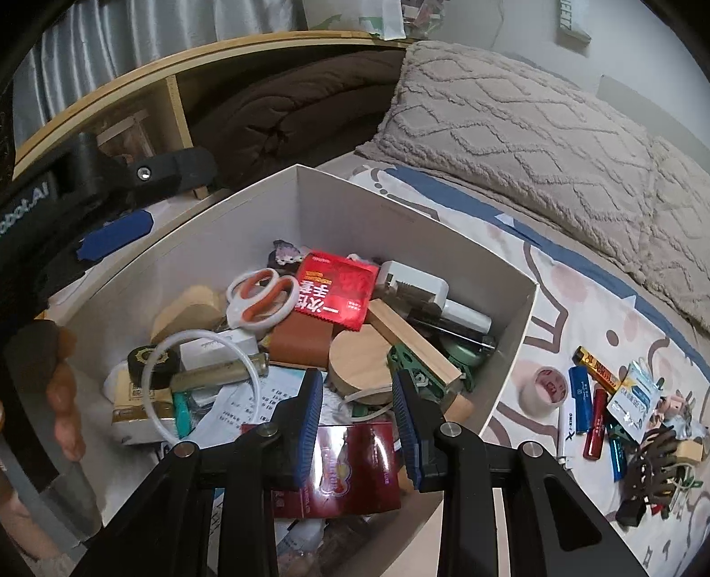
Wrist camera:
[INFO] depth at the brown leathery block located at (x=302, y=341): 7.9 in.
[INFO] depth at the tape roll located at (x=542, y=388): 8.3 in.
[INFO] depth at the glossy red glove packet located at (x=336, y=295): 8.8 in.
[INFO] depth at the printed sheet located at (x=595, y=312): 10.4 in.
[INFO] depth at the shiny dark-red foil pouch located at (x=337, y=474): 4.9 in.
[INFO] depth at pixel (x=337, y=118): 18.7 in.
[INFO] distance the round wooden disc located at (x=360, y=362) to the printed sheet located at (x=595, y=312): 12.7 in.
